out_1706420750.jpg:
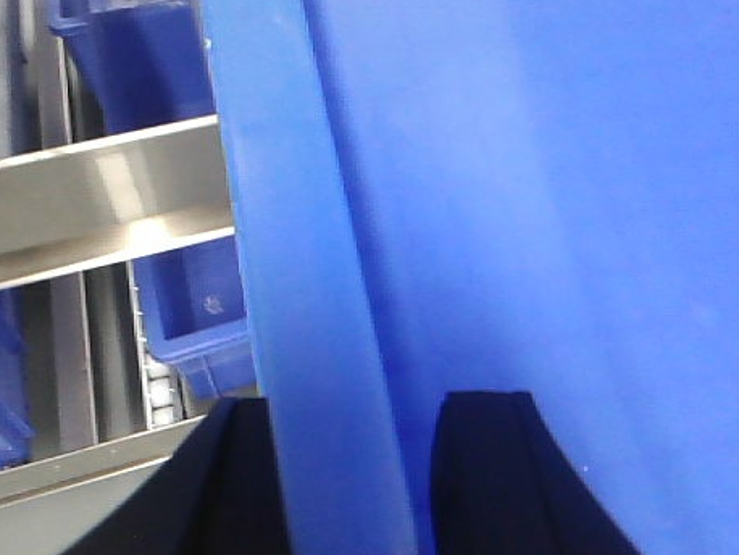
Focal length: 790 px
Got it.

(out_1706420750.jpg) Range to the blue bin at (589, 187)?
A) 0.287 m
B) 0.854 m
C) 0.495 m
A) 0.287 m
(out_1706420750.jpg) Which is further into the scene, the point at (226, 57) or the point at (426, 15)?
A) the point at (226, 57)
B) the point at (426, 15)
B) the point at (426, 15)
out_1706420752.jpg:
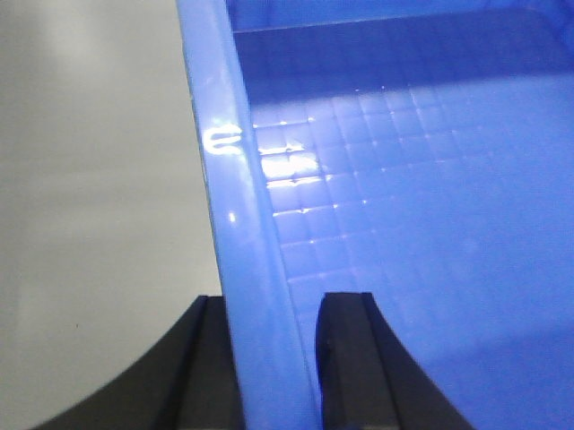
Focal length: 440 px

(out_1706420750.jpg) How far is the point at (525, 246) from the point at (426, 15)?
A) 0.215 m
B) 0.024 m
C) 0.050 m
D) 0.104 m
D) 0.104 m
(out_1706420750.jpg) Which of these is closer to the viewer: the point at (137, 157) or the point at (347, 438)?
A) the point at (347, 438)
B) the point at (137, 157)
A) the point at (347, 438)
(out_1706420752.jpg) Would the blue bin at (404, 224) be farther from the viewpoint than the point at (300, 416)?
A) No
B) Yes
B) Yes
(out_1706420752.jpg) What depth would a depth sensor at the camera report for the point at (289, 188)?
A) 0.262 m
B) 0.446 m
A) 0.262 m
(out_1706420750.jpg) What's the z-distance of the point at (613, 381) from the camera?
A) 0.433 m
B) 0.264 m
B) 0.264 m
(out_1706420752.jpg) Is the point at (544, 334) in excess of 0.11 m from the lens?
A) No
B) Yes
B) Yes
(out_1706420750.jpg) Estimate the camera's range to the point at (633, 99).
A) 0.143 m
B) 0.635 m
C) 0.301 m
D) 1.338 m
C) 0.301 m
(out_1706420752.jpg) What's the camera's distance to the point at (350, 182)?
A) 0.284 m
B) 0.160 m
A) 0.284 m
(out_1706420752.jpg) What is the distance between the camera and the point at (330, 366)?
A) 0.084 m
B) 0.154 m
A) 0.084 m
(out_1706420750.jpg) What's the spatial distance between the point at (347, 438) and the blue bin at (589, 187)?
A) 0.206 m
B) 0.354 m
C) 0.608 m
A) 0.206 m
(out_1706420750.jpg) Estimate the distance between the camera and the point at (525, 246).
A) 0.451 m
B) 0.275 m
B) 0.275 m
